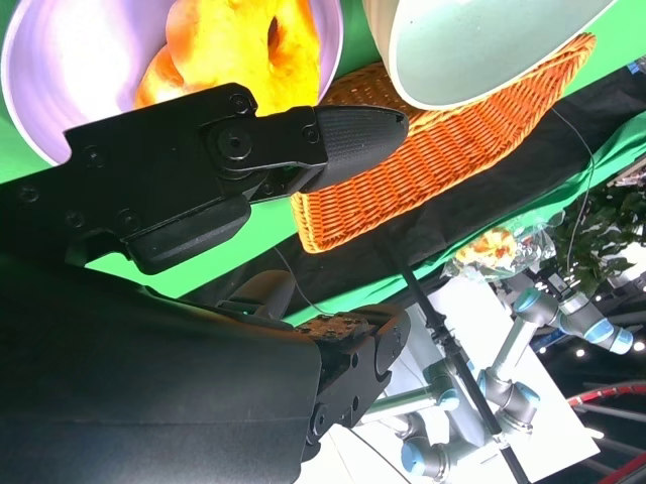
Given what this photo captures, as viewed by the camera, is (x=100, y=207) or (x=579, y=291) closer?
(x=100, y=207)

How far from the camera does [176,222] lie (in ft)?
0.240

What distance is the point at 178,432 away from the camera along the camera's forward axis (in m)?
0.055

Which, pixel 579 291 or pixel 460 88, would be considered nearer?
pixel 460 88

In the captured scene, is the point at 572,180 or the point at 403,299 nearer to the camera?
the point at 572,180

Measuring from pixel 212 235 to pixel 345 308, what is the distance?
960 mm

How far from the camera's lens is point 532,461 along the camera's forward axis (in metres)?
1.741

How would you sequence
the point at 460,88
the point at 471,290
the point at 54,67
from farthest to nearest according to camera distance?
the point at 471,290
the point at 460,88
the point at 54,67

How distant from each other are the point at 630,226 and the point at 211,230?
471.5 cm

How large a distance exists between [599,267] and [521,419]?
3001 millimetres

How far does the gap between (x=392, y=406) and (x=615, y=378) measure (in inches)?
176.37

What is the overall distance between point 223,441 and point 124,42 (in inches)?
8.85

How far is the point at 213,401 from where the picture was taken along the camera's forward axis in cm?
5.9

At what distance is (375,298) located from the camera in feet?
3.524

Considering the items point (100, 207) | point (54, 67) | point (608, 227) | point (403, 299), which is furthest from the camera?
point (608, 227)

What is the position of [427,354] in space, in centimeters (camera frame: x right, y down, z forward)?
(43.1, 49.4, 170.4)

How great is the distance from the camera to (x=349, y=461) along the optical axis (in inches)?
66.97

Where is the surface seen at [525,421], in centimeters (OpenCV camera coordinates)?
(79.4, 73.1, 156.7)

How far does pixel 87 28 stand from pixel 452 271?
106.8 cm

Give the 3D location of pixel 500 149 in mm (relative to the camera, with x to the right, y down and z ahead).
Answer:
(208, -111, 472)

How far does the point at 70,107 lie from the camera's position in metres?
0.221

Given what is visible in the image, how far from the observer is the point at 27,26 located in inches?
6.78

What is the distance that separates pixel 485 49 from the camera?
282 millimetres
